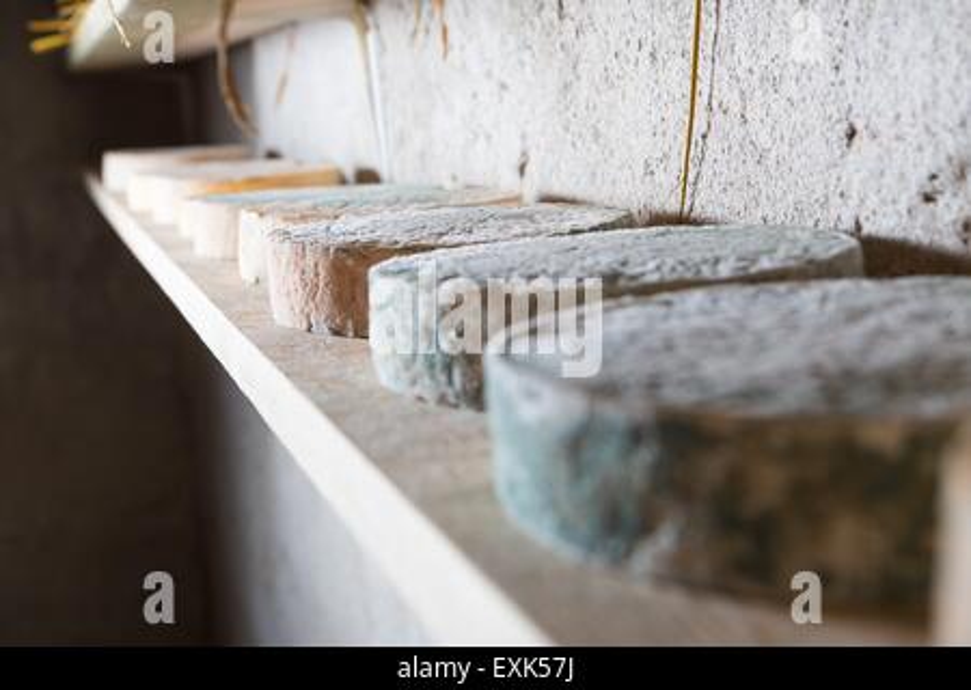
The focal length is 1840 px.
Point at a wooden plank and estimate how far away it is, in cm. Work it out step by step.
Position in the image: (439, 488)
Opposite edges: (89, 184), (892, 643)
Apparent size = sqrt((892 - 89)^2 + (643 - 184)^2) = 925 px
Physical size ≈ 65.0 cm
Depth = focal length * physical size / apparent size = 1840 * 65.0 / 925 = 129.3 cm
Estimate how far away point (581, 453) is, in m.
1.158
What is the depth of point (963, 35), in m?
1.485
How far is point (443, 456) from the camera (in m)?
1.346
